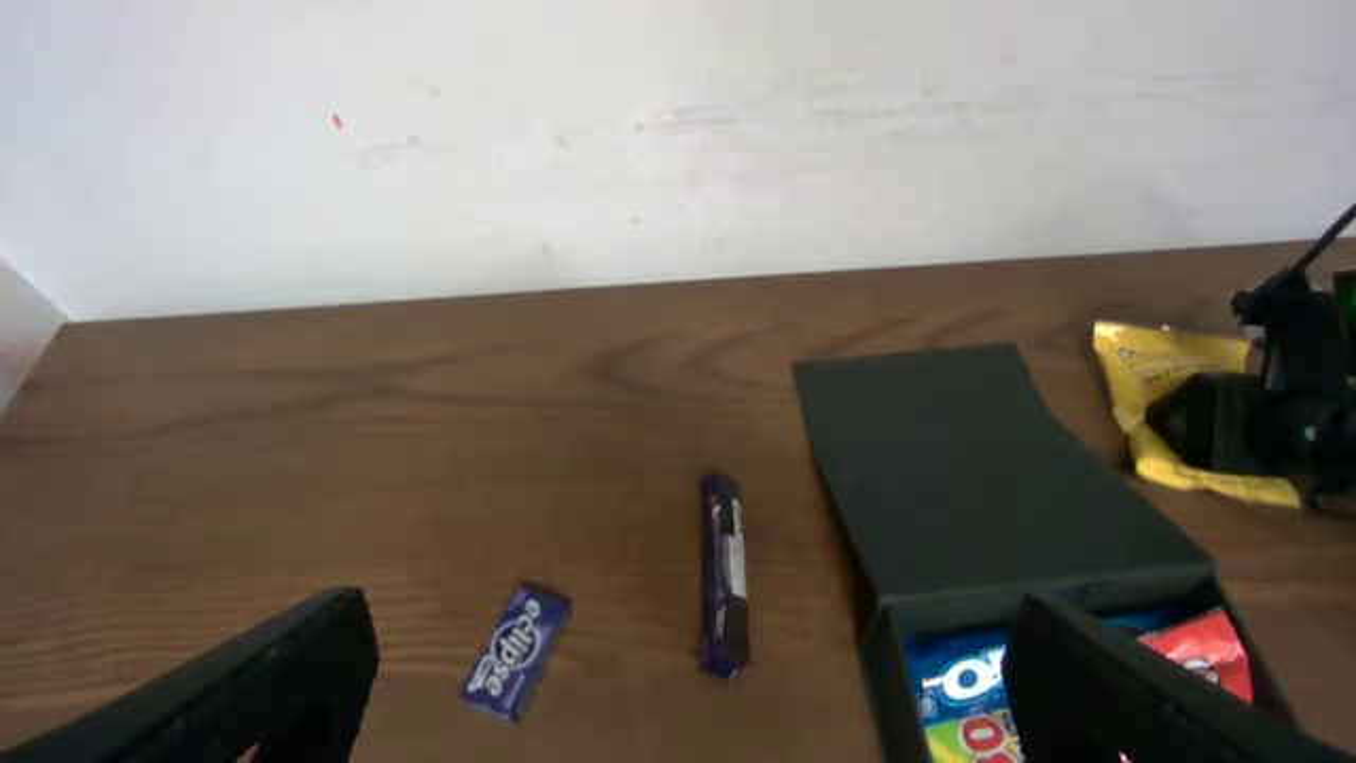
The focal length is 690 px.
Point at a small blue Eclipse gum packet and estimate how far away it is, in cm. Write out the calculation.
Pixel: (511, 666)
Opposite edges: (493, 638), (546, 665)
Size in pixels = sqrt((546 - 493)^2 + (665 - 638)^2) = 59 px
Physical size ≈ 3.8 cm
Distance from the camera = focal length * physical size / size in pixels = 690 * 3.8 / 59 = 44.4 cm
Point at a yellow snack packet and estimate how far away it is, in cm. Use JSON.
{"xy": [1151, 357], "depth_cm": 55.8}
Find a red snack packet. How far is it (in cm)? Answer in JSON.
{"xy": [1202, 645], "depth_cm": 37.1}
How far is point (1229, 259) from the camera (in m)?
0.662
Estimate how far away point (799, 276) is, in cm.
66.5
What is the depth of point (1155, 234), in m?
0.692
